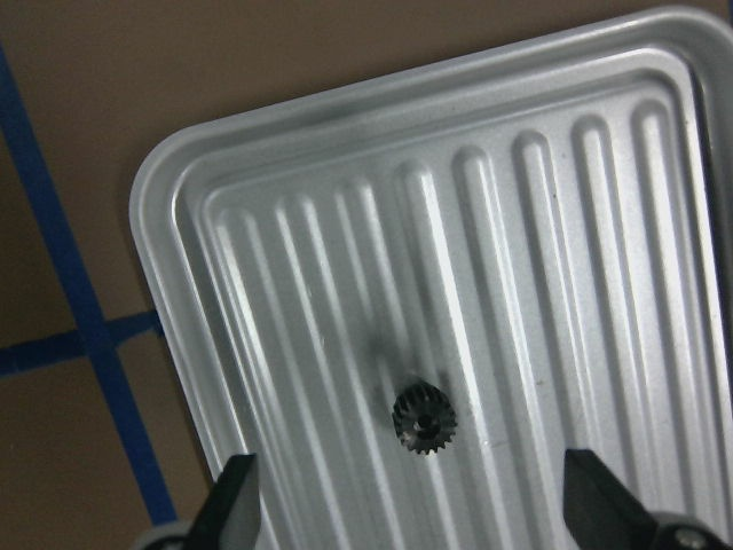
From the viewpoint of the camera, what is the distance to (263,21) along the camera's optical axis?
0.168 meters

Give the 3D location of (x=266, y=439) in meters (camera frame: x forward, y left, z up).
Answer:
(0.193, 0.037, -0.059)

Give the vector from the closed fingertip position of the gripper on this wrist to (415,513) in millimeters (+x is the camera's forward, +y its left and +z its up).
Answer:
(40, -6, -32)

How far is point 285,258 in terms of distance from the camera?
7.12 inches

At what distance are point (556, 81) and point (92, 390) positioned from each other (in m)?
0.191

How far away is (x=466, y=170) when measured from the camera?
17.7 centimetres

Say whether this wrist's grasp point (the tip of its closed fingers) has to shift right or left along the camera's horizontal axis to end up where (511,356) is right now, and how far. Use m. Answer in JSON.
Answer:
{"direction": "right", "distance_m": 0.039}

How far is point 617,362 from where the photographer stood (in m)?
0.191

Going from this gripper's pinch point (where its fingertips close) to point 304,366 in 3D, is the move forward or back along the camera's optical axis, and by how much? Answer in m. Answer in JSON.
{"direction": "forward", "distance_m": 0.028}

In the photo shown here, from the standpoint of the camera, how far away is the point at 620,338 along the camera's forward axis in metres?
0.189

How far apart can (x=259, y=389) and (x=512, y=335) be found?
0.092 meters

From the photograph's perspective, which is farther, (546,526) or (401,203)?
(546,526)

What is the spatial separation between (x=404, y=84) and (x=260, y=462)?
0.140m

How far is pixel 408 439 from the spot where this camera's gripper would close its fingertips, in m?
0.020

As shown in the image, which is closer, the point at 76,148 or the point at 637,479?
the point at 76,148

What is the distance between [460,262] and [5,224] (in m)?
0.154

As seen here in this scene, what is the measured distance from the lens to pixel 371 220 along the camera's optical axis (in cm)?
17.9

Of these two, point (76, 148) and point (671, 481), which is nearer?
point (76, 148)

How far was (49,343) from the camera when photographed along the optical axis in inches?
7.31

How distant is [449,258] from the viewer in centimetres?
18.2

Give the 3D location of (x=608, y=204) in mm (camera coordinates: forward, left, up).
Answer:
(180, -81, 24)

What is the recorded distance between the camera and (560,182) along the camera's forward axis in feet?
0.585

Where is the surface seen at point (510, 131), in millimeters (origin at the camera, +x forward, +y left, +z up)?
(175, -46, 47)

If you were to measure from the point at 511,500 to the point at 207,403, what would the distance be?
0.117 meters

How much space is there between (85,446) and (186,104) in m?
0.127
